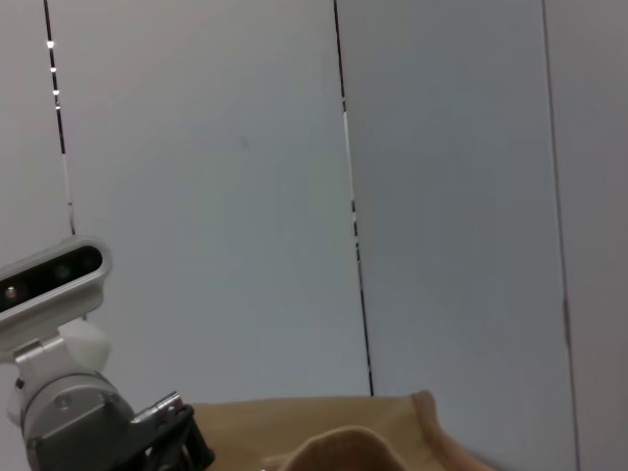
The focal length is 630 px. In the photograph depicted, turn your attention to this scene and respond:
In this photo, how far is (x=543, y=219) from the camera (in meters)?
0.636

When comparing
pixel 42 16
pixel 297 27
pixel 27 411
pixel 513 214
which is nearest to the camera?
pixel 27 411

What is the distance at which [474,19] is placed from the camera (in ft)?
2.284

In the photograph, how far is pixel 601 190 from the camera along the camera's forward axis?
0.571m

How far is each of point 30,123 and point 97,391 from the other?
1.866 feet

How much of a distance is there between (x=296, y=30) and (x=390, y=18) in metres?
0.152

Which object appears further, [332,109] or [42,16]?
[332,109]

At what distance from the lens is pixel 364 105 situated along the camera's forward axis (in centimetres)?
90.7

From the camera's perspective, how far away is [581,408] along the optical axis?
616mm

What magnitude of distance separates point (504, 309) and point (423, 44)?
13.22 inches

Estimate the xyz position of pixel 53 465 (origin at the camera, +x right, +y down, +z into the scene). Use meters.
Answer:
(-0.119, 0.105, 0.290)

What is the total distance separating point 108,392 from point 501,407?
1.716ft

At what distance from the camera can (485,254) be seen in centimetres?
71.7

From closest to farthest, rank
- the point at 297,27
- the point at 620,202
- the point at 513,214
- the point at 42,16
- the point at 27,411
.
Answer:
1. the point at 27,411
2. the point at 620,202
3. the point at 513,214
4. the point at 42,16
5. the point at 297,27

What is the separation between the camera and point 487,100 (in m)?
0.692

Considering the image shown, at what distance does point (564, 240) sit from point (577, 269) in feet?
0.102

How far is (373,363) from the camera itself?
96.0 centimetres

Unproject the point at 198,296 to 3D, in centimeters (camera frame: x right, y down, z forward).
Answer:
(-16.2, 8.6, 87.9)

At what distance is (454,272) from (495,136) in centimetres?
17.6

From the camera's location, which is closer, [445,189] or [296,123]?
[445,189]

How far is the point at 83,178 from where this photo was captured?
2.671ft

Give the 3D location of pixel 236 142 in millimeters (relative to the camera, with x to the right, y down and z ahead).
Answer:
(-110, -131, 890)

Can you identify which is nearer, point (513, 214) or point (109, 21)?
point (513, 214)
